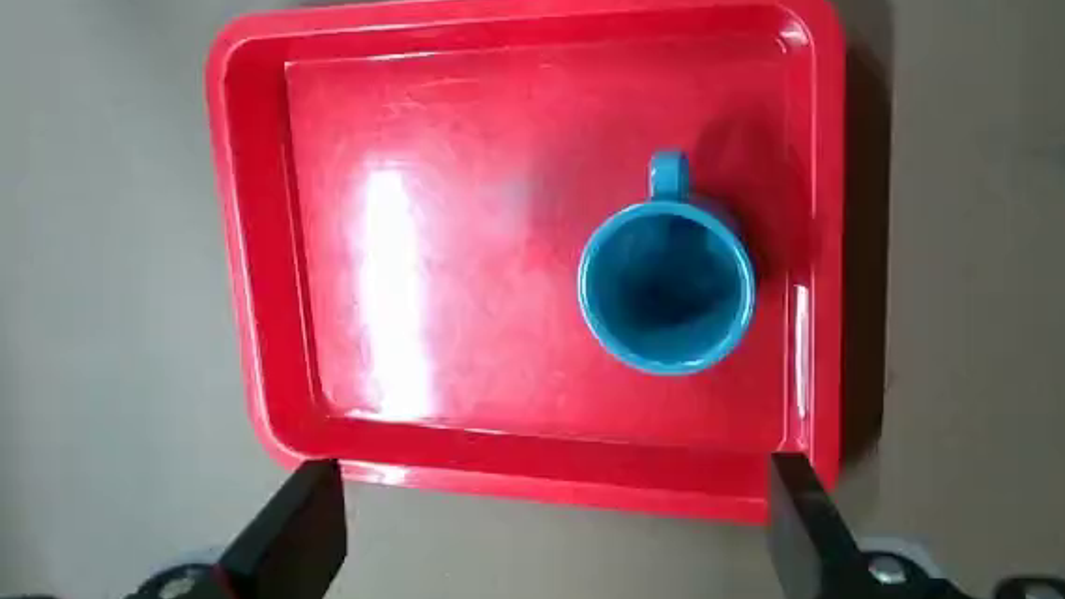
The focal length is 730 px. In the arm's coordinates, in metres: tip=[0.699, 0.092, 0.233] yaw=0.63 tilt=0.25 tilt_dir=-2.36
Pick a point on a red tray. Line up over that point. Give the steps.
Red tray: at (433, 261)
Spot straight below the gripper: (694, 250)
Offset right in the picture ≈ -0.148 m
Offset up in the picture ≈ -0.015 m
Picture right, in the arm's axes = (cos(yaw), sin(yaw)) = (cos(0.63), sin(0.63)) = (0.808, 0.589)
Picture up, in the arm's axes = (-sin(yaw), cos(yaw)) = (-0.589, 0.808)
Move = offset right × picture right + offset up × picture up = -0.148 × (0.808, 0.589) + (-0.015) × (-0.589, 0.808) = (-0.111, -0.099) m
New position = tip + move = (0.699, 0.092) + (-0.111, -0.099) = (0.588, -0.007) m
Distance to move = √((-0.111)² + (-0.099)²) = 0.149 m
Already lined up (within 0.02 m)? 0.149 ≥ 0.02, so no
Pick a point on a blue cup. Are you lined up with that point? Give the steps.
Blue cup: at (663, 285)
Spot straight below the gripper: (694, 250)
Offset right in the picture ≈ -0.016 m
Offset up in the picture ≈ -0.020 m
Picture right, in the arm's axes = (cos(yaw), sin(yaw)) = (cos(0.63), sin(0.63)) = (0.808, 0.589)
Picture up, in the arm's axes = (-sin(yaw), cos(yaw)) = (-0.589, 0.808)
Move = offset right × picture right + offset up × picture up = -0.016 × (0.808, 0.589) + (-0.020) × (-0.589, 0.808) = (-0.001, -0.026) m
New position = tip + move = (0.699, 0.092) + (-0.001, -0.026) = (0.698, 0.066) m
Distance to move = √((-0.001)² + (-0.026)²) = 0.026 m
Lined up (within 0.02 m)? 0.026 ≥ 0.02, so no
